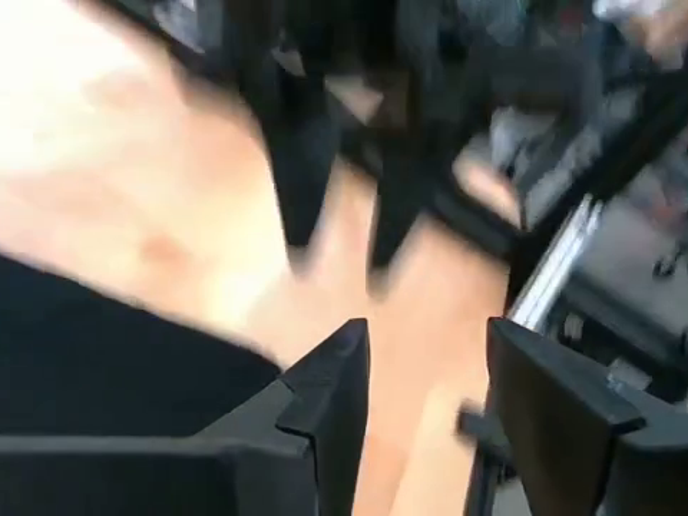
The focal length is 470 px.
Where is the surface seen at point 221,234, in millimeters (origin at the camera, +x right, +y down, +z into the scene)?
(-92, -18, 360)

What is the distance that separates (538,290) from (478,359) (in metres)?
0.076

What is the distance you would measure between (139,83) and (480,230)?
14.10 inches

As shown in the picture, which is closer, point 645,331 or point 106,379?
point 106,379

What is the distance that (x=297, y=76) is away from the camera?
207 millimetres

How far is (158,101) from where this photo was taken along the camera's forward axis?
437mm

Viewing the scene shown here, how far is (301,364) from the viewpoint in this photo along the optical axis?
0.258ft

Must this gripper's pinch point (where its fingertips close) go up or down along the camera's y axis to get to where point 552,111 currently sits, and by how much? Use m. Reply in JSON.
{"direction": "up", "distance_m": 0.071}

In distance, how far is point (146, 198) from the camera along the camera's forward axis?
0.354 m

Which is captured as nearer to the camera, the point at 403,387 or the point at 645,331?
the point at 403,387

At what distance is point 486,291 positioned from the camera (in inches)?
17.38

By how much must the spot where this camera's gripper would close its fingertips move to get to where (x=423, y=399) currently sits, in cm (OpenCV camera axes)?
(3.9, 8.2, 22.2)

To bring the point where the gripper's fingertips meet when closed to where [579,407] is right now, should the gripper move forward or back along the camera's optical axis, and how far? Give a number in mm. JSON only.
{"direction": "back", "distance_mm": 47}

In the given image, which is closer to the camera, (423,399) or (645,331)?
(423,399)

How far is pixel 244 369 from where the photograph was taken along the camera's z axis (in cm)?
29.2

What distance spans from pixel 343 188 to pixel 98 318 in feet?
0.831

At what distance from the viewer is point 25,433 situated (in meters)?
0.228

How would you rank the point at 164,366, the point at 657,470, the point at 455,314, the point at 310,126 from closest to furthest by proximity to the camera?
the point at 657,470 < the point at 310,126 < the point at 164,366 < the point at 455,314

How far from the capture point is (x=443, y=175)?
185 millimetres

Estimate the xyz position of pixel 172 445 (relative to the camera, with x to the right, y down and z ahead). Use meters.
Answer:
(-0.013, 0.014, 0.036)

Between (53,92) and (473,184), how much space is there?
39.5cm

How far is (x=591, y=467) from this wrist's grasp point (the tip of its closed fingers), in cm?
5.2

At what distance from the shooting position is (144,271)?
1.023ft

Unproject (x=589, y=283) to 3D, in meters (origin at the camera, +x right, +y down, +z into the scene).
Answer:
(0.264, 0.027, 0.478)

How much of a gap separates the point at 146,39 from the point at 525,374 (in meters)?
0.544

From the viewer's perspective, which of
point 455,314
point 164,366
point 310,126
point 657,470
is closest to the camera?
point 657,470

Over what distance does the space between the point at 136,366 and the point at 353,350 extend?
0.224 metres
